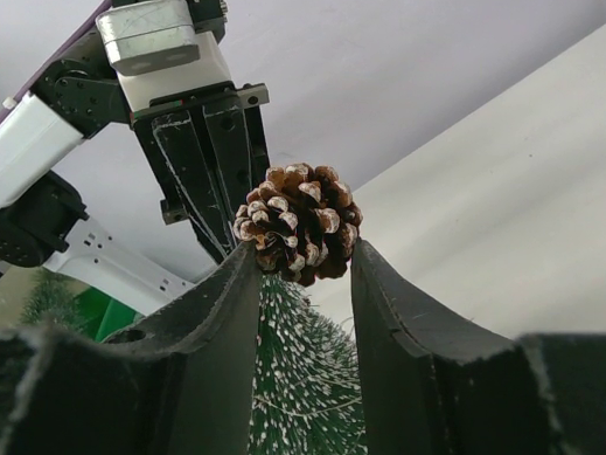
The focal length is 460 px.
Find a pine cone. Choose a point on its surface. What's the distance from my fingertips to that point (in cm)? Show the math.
Where the fingertips would meet: at (306, 247), depth ≈ 14.9 cm
Pine cone: at (300, 216), depth ≈ 14.7 cm
Ahead = object depth − fingertip depth = 14.7 − 14.9 = -0.2 cm
Right of the fingertips ≈ -0.2 cm
Down from the fingertips ≈ -1.0 cm
Total distance = √(ahead² + right² + down²) = √((-0.2)² + (-0.2)² + (-1.0)²) = 1.0 cm
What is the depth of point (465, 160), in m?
0.730
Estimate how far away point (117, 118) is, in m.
0.347
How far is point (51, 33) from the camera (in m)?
0.688
